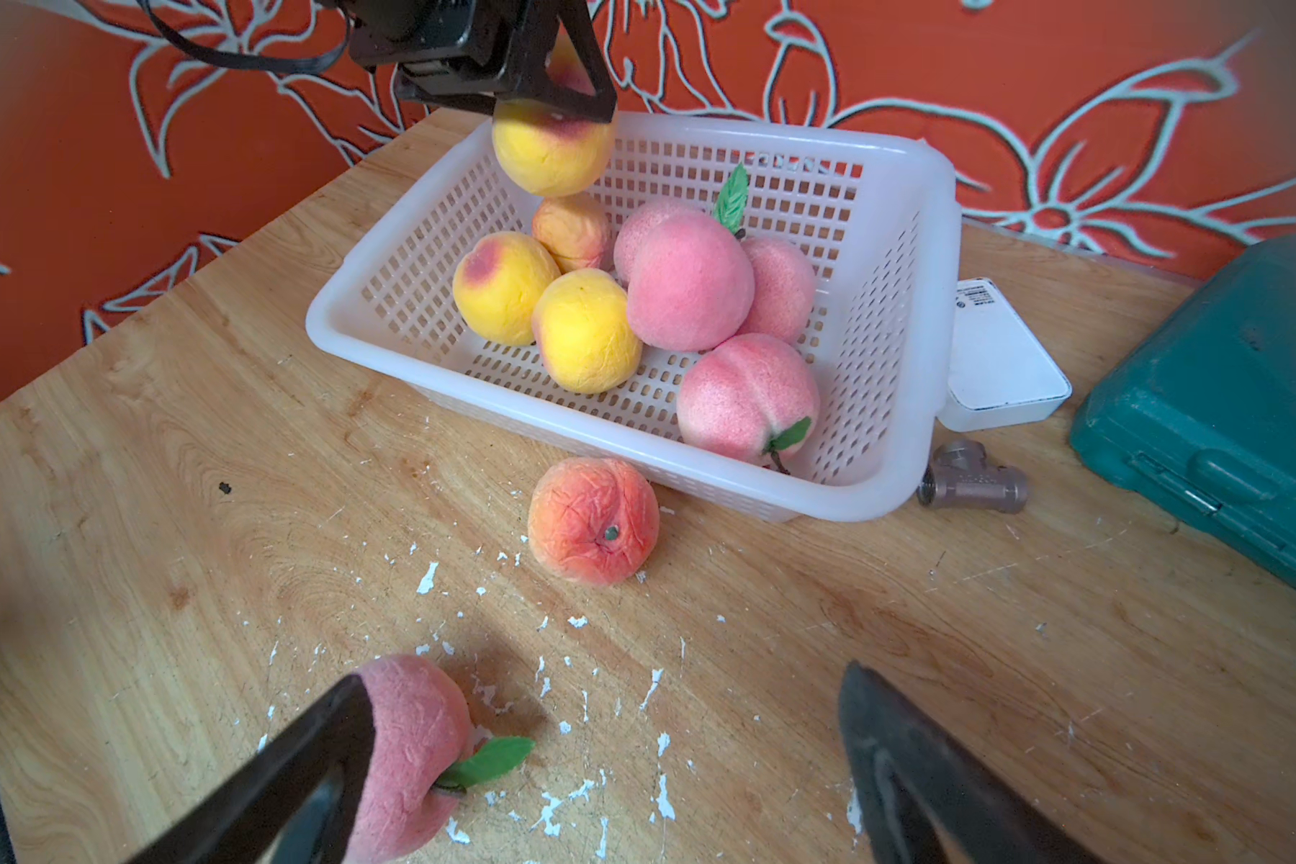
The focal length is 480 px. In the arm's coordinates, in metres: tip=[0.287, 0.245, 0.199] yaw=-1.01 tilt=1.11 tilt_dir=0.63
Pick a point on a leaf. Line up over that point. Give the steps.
Leaf: pixel (500, 754)
Spot straight below the gripper: (656, 766)
Error right in the picture ≈ -0.072 m
Error up in the picture ≈ 0.003 m
Picture right, in the arm's axes = (cos(yaw), sin(yaw)) = (cos(-1.01), sin(-1.01)) = (0.532, -0.847)
Picture up, in the arm's axes = (-sin(yaw), cos(yaw)) = (0.847, 0.532)
Move = error right × picture right + error up × picture up = -0.072 × (0.532, -0.847) + 0.003 × (0.847, 0.532) = (-0.036, 0.063) m
Target = tip + move = (0.287, 0.245) + (-0.036, 0.063) = (0.251, 0.308) m
Distance to move = √((-0.036)² + 0.063²) = 0.073 m
Already lined up (within 0.02 m)? 0.073 ≥ 0.02, so no
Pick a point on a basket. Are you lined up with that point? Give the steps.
Basket: pixel (849, 193)
Spot straight below the gripper: (656, 766)
Error right in the picture ≈ 0.156 m
Error up in the picture ≈ 0.307 m
Picture right, in the arm's axes = (cos(yaw), sin(yaw)) = (cos(-1.01), sin(-1.01)) = (0.532, -0.847)
Picture up, in the arm's axes = (-sin(yaw), cos(yaw)) = (0.847, 0.532)
Move = error right × picture right + error up × picture up = 0.156 × (0.532, -0.847) + 0.307 × (0.847, 0.532) = (0.343, 0.031) m
Target = tip + move = (0.287, 0.245) + (0.343, 0.031) = (0.630, 0.276) m
Distance to move = √(0.343² + 0.031²) = 0.344 m
Lined up (within 0.02 m)? 0.344 ≥ 0.02, so no
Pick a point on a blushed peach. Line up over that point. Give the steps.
Blushed peach: pixel (595, 511)
Spot straight below the gripper: (656, 766)
Error right in the picture ≈ -0.022 m
Error up in the picture ≈ 0.098 m
Picture right, in the arm's axes = (cos(yaw), sin(yaw)) = (cos(-1.01), sin(-1.01)) = (0.532, -0.847)
Picture up, in the arm's axes = (-sin(yaw), cos(yaw)) = (0.847, 0.532)
Move = error right × picture right + error up × picture up = -0.022 × (0.532, -0.847) + 0.098 × (0.847, 0.532) = (0.071, 0.071) m
Target = tip + move = (0.287, 0.245) + (0.071, 0.071) = (0.358, 0.316) m
Distance to move = √(0.071² + 0.071²) = 0.100 m
Already lined up (within 0.02 m)? 0.100 ≥ 0.02, so no
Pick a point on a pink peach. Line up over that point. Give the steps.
Pink peach: pixel (749, 391)
Spot straight below the gripper: (656, 766)
Error right in the picture ≈ 0.062 m
Error up in the picture ≈ 0.153 m
Picture right, in the arm's axes = (cos(yaw), sin(yaw)) = (cos(-1.01), sin(-1.01)) = (0.532, -0.847)
Picture up, in the arm's axes = (-sin(yaw), cos(yaw)) = (0.847, 0.532)
Move = error right × picture right + error up × picture up = 0.062 × (0.532, -0.847) + 0.153 × (0.847, 0.532) = (0.163, 0.029) m
Target = tip + move = (0.287, 0.245) + (0.163, 0.029) = (0.450, 0.274) m
Distance to move = √(0.163² + 0.029²) = 0.166 m
Already lined up (within 0.02 m)? 0.166 ≥ 0.02, so no
